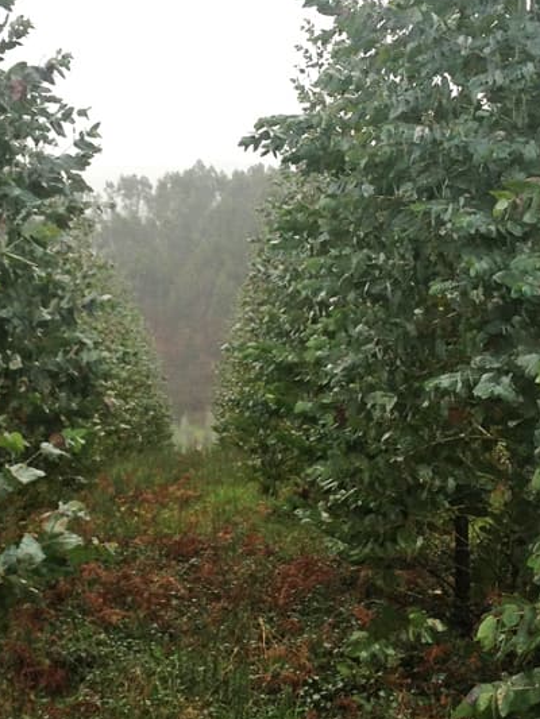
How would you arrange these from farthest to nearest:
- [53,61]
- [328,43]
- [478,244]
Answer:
[328,43], [53,61], [478,244]

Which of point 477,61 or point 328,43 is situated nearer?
point 477,61

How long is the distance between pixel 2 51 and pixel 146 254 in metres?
69.2

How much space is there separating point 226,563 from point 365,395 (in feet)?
13.4

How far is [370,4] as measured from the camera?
6540 millimetres

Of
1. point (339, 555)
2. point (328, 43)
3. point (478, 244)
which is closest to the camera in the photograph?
point (478, 244)

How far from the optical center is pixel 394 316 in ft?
20.7

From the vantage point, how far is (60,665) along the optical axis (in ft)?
22.9

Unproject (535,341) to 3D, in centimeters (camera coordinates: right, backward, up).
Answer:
(127, -549, 8)

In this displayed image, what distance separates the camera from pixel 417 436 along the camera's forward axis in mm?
6012

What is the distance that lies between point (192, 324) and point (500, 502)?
205 feet

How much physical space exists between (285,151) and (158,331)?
6231cm

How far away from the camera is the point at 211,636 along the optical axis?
751 cm

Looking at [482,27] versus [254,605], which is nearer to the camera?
[482,27]

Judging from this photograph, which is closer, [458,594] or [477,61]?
[477,61]

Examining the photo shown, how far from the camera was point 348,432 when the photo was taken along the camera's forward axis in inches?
257

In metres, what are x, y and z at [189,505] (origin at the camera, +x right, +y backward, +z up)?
(-1.02, -13.74, -1.83)

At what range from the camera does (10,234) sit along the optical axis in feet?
19.6

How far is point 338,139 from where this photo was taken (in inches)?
265

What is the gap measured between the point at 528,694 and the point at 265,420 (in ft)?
33.6

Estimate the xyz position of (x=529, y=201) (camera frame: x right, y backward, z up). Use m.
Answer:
(0.86, -3.82, 0.53)

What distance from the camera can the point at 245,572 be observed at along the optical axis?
933 cm

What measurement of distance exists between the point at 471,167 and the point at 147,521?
23.3ft
